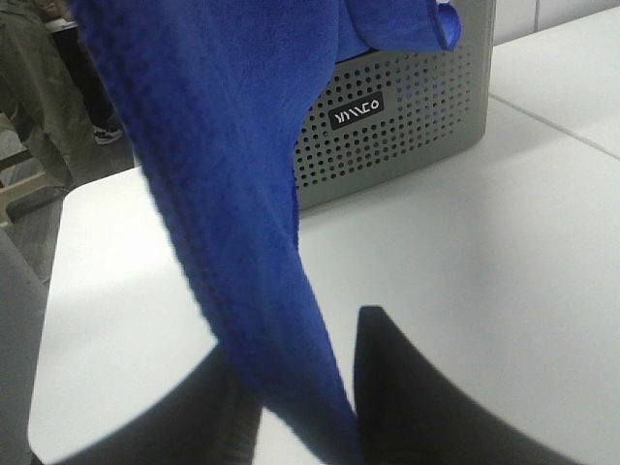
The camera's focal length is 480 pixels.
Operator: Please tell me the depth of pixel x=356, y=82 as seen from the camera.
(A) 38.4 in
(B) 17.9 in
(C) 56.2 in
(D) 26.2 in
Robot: (B)
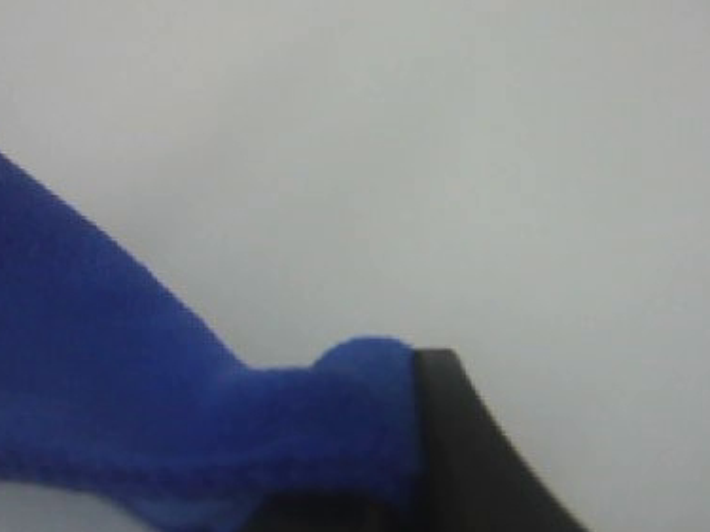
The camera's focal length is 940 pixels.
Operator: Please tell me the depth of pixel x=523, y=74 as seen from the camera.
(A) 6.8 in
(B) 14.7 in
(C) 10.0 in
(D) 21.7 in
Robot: (D)
